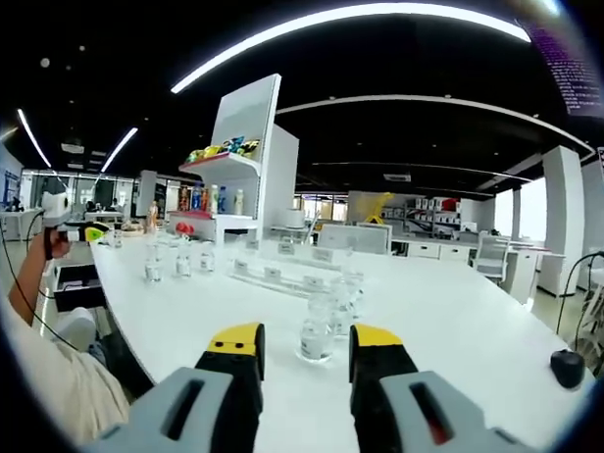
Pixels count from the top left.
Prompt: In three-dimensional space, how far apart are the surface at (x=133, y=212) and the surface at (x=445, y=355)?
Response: 852.4 cm

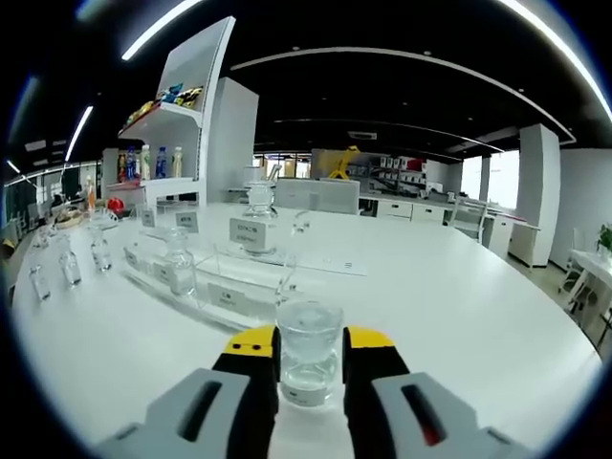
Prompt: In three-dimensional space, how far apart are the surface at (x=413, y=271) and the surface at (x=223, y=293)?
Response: 34.8 cm

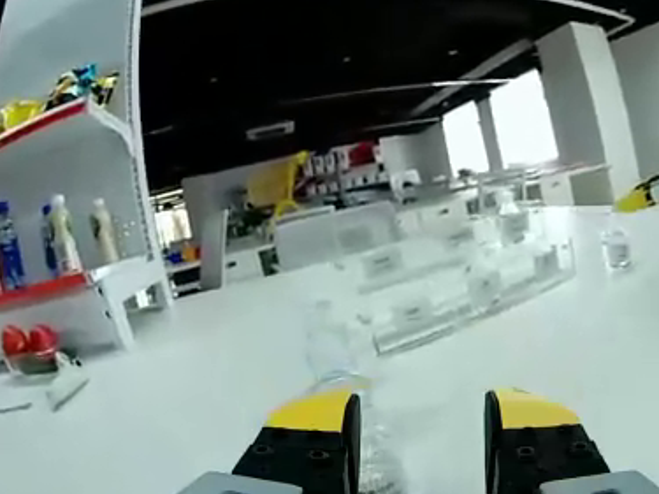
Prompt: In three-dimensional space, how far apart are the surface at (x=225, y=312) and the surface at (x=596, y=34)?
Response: 511.0 cm

